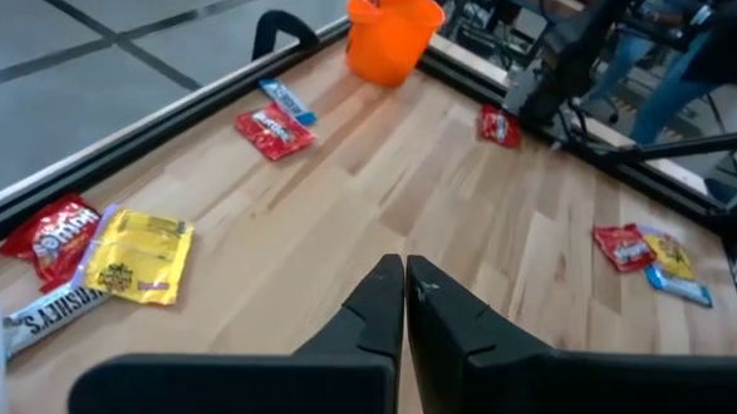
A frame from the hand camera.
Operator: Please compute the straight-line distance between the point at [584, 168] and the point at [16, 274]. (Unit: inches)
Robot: 29.3 in
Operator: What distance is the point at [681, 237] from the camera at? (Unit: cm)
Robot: 63.1 cm
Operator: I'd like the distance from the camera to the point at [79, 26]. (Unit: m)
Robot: 1.897 m
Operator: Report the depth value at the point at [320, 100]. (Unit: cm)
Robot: 57.7 cm
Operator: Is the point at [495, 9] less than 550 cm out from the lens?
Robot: yes
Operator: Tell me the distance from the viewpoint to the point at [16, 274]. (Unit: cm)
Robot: 30.7 cm
